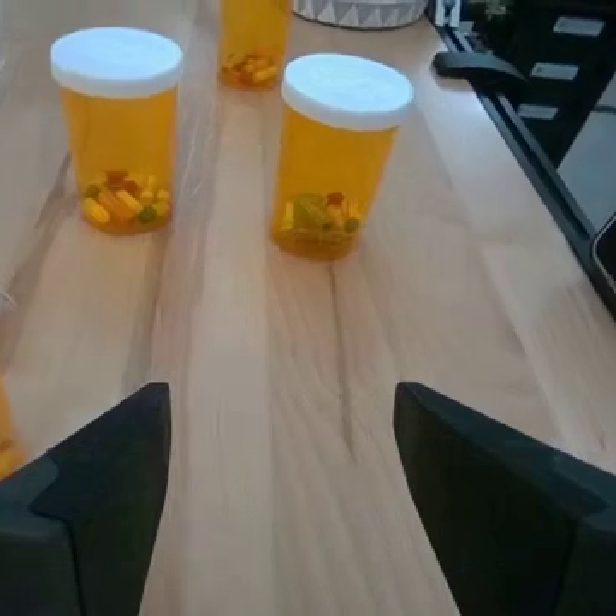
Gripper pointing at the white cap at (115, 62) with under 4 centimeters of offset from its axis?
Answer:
no
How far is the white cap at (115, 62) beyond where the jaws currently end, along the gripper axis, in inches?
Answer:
4.1
